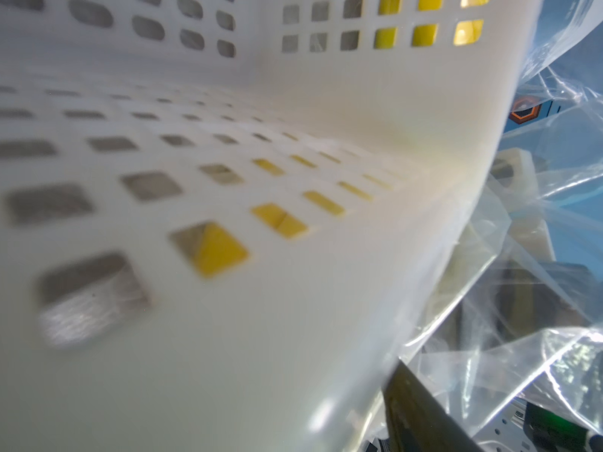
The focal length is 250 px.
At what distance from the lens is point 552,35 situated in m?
0.185

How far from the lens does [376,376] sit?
3.70 inches

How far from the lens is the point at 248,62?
125 mm

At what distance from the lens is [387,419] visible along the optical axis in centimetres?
8.3

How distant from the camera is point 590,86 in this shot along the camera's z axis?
0.237m

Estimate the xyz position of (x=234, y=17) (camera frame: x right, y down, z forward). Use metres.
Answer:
(-0.032, -0.093, 0.119)

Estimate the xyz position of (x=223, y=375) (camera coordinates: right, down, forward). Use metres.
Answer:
(-0.027, 0.048, 0.089)

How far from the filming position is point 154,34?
0.323ft

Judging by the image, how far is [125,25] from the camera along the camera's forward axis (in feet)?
0.292

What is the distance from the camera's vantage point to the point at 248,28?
4.72 inches

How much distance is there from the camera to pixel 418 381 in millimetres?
77

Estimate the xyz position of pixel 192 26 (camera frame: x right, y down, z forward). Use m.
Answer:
(-0.045, -0.078, 0.104)
